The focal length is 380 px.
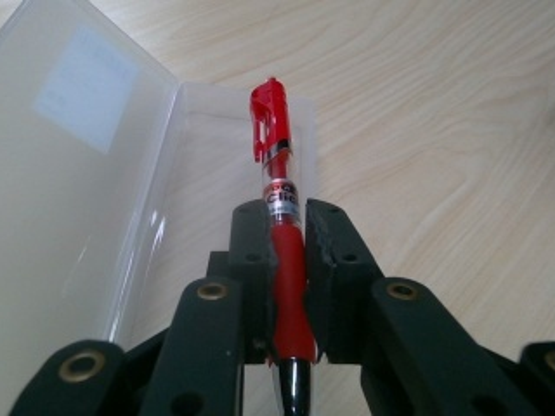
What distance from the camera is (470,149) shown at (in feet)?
0.770

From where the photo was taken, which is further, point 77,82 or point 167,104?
point 167,104

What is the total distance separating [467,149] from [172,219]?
178mm

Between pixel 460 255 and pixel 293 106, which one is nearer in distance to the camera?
pixel 460 255

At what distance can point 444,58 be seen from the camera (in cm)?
28.2

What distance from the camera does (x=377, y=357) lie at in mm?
74

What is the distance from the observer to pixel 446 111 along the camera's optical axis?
0.250 meters

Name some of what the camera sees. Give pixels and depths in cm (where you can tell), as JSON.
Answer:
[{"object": "open clear plastic case", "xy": [13, 200]}, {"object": "red pen", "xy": [276, 186], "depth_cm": 11.4}]

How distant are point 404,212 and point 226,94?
0.114 m

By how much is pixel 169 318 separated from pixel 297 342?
81 mm

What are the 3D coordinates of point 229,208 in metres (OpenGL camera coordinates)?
(-0.024, 0.000, -0.182)

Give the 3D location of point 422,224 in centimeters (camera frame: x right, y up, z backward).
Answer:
(7.4, -0.8, -19.8)

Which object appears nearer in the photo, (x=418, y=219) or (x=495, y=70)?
(x=418, y=219)

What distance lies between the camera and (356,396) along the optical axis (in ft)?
0.487

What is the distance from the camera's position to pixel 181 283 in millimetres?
158

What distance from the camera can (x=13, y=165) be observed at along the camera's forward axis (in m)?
0.116

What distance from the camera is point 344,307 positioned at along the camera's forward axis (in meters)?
0.079
